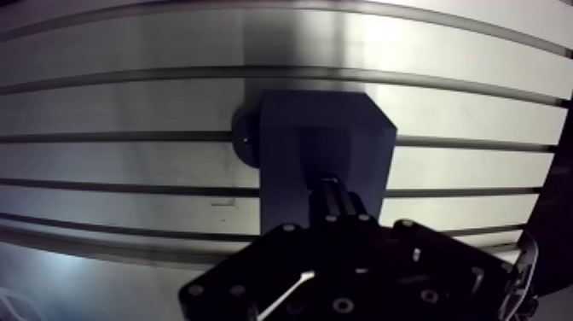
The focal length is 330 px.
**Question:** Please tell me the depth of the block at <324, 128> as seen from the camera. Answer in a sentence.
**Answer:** It's about 6.6 in away.

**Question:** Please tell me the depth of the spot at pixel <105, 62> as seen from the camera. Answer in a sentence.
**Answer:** It's about 8.5 in away.

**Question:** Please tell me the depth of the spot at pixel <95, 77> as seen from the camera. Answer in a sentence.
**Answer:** It's about 9.0 in away.

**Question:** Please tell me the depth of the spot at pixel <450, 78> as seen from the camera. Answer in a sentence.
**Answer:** It's about 8.7 in away.

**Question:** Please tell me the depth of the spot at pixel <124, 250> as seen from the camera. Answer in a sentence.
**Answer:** It's about 12.0 in away.

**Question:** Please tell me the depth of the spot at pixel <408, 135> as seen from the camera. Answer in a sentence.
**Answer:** It's about 9.6 in away.

